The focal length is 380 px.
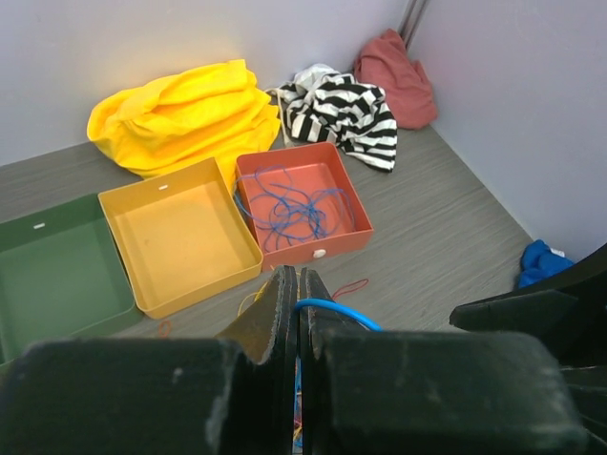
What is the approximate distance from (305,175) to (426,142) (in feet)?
0.95

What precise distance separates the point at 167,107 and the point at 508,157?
647 millimetres

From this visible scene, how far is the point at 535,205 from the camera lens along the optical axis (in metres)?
0.73

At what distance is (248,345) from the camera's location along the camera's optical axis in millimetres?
71

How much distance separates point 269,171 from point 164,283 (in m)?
0.27

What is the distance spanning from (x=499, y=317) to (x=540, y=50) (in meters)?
0.58

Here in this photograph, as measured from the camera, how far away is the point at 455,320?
10.14 inches

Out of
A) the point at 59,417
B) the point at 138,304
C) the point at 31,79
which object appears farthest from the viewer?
the point at 31,79

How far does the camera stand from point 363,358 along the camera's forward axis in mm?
33

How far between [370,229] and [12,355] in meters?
0.53

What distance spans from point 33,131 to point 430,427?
75.7cm

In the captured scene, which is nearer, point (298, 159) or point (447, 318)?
point (447, 318)

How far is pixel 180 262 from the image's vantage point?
1.920ft

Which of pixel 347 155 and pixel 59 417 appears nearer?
pixel 59 417

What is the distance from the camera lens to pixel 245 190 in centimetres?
61.4

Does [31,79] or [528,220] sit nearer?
[31,79]

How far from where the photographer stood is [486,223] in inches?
28.25

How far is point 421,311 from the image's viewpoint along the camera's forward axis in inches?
23.97

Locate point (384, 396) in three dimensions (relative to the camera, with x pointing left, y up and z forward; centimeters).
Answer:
(-0.7, -1.4, 3.1)

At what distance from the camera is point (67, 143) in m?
0.66

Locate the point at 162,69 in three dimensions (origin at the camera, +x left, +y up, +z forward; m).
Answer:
(0.240, 0.271, 0.638)

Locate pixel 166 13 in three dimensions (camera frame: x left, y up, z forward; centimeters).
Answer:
(20.9, 32.6, 56.8)

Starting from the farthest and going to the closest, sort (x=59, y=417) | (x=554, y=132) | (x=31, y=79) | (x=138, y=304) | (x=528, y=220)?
(x=528, y=220)
(x=554, y=132)
(x=31, y=79)
(x=138, y=304)
(x=59, y=417)
